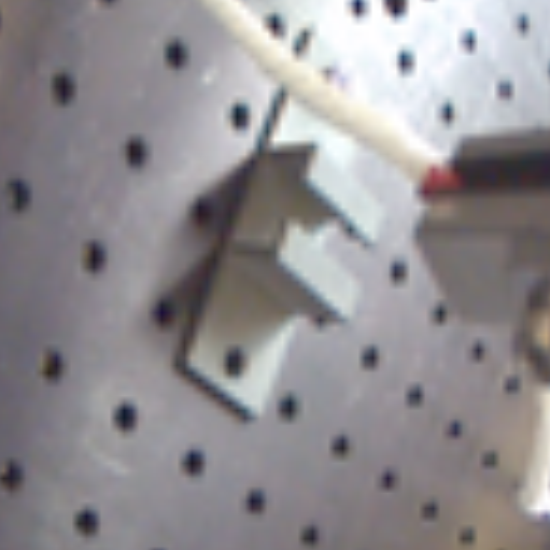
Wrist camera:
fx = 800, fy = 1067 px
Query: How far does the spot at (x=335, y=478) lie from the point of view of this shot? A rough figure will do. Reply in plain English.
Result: In this image, the depth of the spot at (x=335, y=478) is roughly 26cm.
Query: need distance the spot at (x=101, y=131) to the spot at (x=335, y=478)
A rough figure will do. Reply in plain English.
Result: The spot at (x=101, y=131) and the spot at (x=335, y=478) are 11cm apart.
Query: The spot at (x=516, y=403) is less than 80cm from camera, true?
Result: yep
